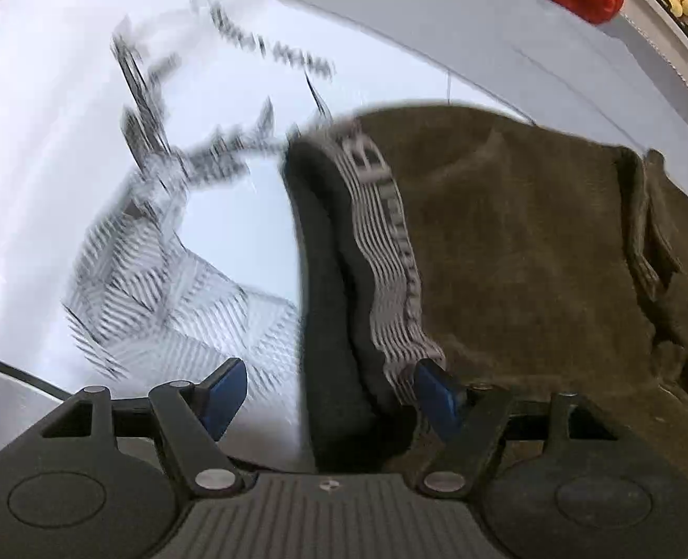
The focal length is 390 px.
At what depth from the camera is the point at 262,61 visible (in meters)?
0.240

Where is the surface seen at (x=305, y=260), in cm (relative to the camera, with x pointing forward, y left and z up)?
(20.8, 2.1, 1.0)

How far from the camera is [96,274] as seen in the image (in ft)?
0.540

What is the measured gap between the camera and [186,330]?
0.175 meters

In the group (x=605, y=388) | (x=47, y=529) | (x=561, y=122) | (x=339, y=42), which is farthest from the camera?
(x=561, y=122)

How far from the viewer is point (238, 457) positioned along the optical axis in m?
0.165

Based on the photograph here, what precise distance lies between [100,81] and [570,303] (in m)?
0.349

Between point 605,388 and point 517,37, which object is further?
point 517,37

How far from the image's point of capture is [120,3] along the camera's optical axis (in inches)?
8.32

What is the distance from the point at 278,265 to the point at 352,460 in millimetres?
106

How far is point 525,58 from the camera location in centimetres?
37.2

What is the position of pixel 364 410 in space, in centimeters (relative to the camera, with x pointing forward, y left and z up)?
(18.0, -1.0, -6.2)

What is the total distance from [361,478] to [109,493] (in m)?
0.045

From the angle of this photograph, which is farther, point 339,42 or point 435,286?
point 339,42

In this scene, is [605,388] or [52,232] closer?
[52,232]

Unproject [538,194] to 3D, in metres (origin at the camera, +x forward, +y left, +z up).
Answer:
(0.273, -0.151, 0.065)

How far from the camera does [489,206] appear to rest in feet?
0.782

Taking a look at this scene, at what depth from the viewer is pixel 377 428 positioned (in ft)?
0.586

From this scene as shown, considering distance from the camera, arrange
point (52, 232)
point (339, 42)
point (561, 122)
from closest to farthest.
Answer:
point (52, 232) < point (339, 42) < point (561, 122)

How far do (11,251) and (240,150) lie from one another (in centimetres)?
14.2

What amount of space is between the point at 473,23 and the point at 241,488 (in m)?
0.471

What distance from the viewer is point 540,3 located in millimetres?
465

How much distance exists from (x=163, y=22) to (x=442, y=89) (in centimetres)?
22.8
